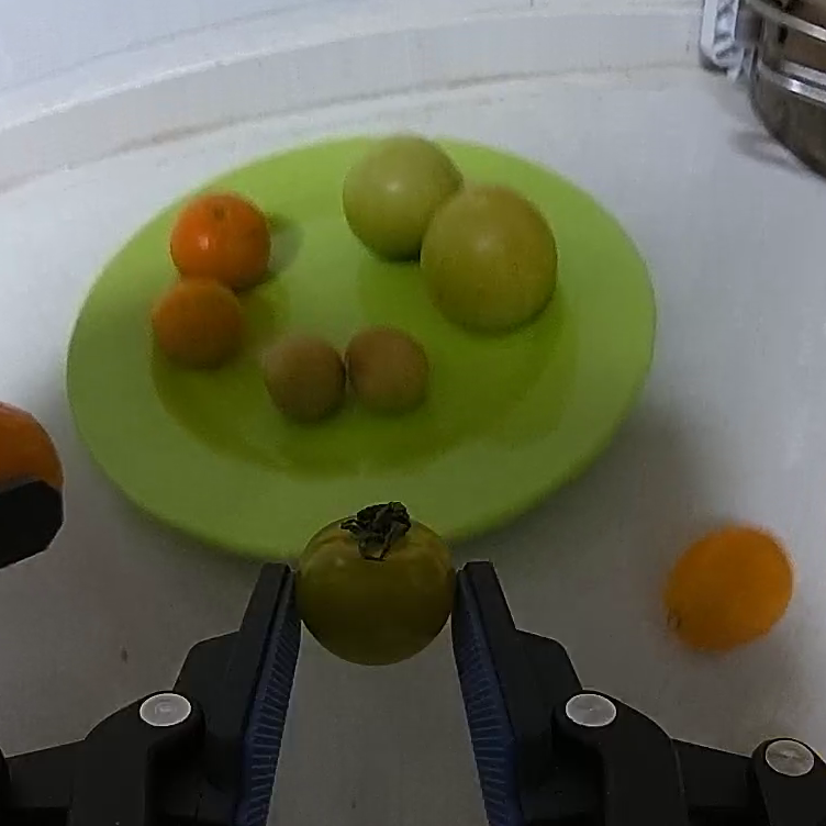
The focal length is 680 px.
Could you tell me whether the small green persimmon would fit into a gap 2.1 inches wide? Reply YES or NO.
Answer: YES
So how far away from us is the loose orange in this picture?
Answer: It's about 6.0 inches away.
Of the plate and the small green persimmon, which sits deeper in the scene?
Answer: The farther one is the plate.
